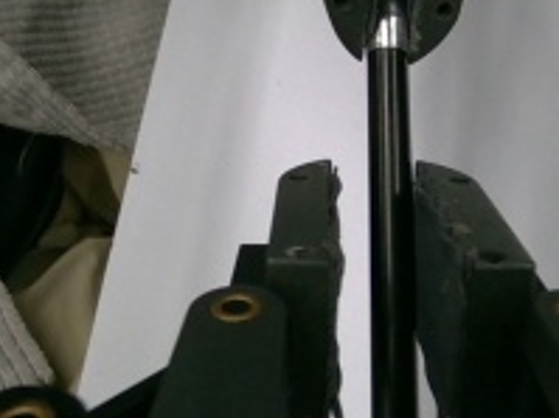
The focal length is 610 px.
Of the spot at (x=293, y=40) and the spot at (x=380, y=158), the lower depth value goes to the spot at (x=380, y=158).
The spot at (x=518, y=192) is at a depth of 8.0 in.
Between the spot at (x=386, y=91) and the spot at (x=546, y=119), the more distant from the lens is the spot at (x=546, y=119).
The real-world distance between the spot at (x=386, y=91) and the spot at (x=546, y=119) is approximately 5.7 in.
